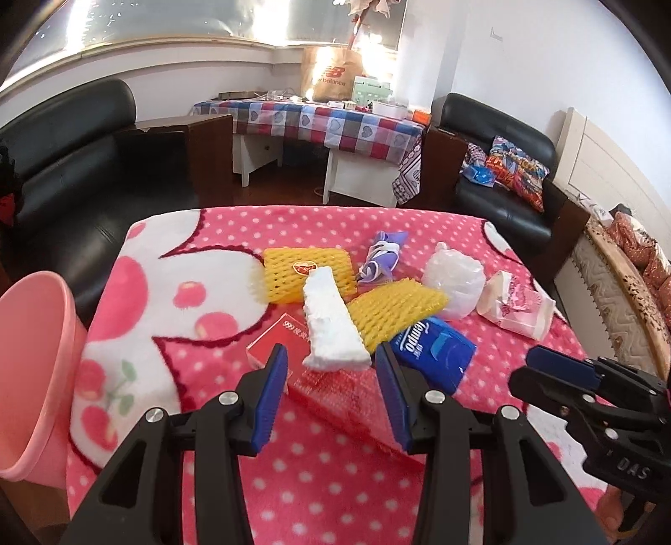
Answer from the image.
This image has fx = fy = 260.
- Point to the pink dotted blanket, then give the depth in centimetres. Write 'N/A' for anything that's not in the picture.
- [293, 482], 11.5 cm
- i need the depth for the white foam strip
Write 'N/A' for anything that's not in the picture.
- About 14.3 cm
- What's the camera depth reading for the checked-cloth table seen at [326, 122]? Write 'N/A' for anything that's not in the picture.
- About 101.8 cm
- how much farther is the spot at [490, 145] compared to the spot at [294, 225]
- About 86.5 cm
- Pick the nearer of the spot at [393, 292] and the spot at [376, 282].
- The spot at [393, 292]
